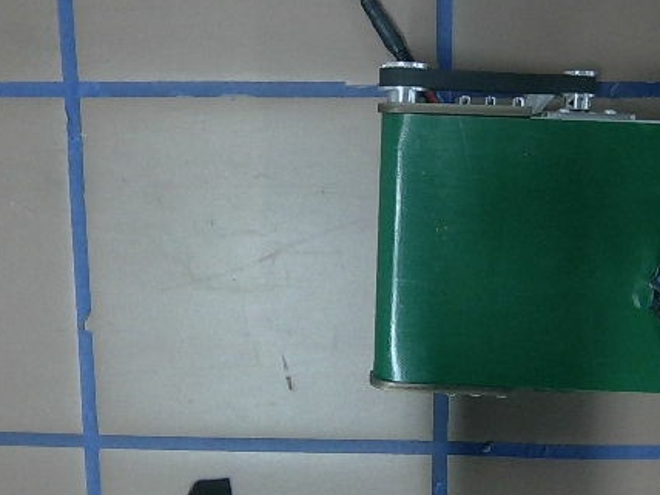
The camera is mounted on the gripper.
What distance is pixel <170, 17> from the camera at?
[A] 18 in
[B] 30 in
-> A
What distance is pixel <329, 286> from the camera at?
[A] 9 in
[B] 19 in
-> B
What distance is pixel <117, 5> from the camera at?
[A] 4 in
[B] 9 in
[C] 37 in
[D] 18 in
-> D
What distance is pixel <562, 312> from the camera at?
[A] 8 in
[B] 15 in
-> B
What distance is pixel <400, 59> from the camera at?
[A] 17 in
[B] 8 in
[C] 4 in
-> A
